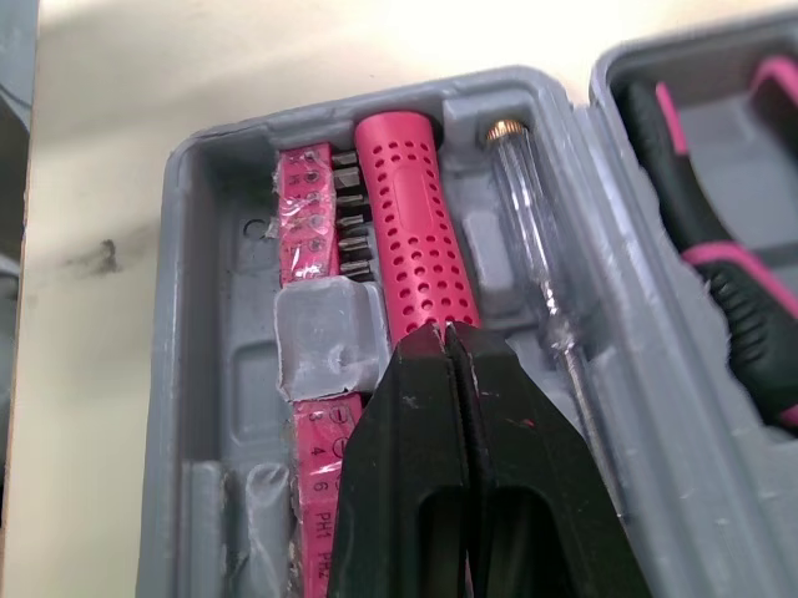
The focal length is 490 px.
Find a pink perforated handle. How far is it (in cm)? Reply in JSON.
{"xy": [425, 280], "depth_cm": 11.9}
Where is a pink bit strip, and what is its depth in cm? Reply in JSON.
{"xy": [663, 96], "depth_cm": 13.5}
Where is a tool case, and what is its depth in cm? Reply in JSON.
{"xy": [707, 479], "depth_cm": 9.3}
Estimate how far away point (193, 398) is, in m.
0.123
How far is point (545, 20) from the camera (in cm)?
17.0
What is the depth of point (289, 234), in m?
0.132
